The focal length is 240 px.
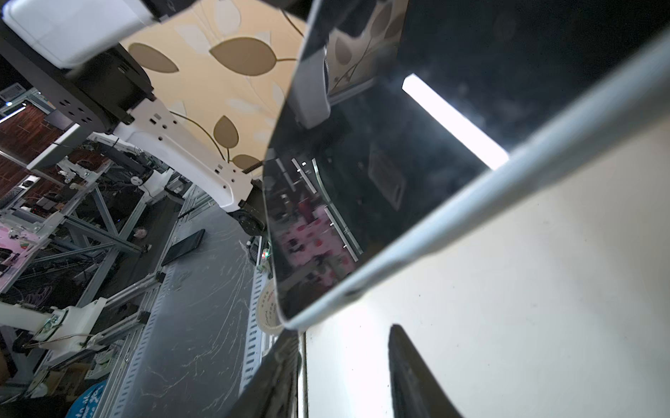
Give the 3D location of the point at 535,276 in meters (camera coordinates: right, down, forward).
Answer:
(0.246, 0.077, 0.287)

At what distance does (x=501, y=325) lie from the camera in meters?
0.280

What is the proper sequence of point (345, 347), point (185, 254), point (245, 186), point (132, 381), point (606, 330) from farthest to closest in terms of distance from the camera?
point (185, 254), point (132, 381), point (245, 186), point (345, 347), point (606, 330)

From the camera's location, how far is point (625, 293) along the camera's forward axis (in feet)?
0.791

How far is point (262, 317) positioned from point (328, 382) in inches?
5.76

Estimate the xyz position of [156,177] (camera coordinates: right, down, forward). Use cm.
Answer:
(-88.1, -15.0, 120.1)

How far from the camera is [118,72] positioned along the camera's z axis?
1.052 ft

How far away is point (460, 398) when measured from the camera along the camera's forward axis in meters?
0.265

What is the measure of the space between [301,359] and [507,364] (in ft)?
0.910

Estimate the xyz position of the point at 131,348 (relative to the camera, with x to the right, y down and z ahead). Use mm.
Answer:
(-520, 333, 635)

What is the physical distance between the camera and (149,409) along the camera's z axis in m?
0.491

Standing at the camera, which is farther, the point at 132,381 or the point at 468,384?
the point at 132,381

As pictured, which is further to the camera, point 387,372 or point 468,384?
point 387,372

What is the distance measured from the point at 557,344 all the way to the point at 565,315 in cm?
3.2

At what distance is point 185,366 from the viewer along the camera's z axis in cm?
50.2

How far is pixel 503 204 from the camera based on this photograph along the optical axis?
0.034m

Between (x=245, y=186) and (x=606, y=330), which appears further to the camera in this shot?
(x=245, y=186)

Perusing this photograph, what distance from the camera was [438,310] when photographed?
0.322 metres

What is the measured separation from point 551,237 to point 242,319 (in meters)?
0.530

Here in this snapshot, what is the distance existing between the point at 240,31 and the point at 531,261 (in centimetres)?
69.4

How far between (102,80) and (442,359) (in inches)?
21.14

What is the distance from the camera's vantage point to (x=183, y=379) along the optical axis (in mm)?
486

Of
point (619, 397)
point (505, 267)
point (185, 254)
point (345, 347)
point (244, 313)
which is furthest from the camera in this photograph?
point (185, 254)
